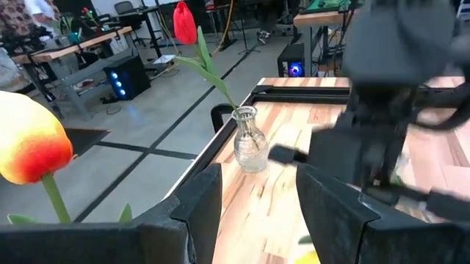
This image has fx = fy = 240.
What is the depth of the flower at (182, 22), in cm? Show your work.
Physical size ≈ 2.7 cm
Edges: (173, 24), (193, 21)
Apparent size = √((193 − 173)² + (24 − 21)²) = 20 px
Depth = focal length × physical size ÷ apparent size = 240 × 2.7 ÷ 20 = 32.4 cm
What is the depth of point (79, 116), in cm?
316.5
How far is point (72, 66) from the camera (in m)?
3.060
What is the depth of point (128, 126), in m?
2.699
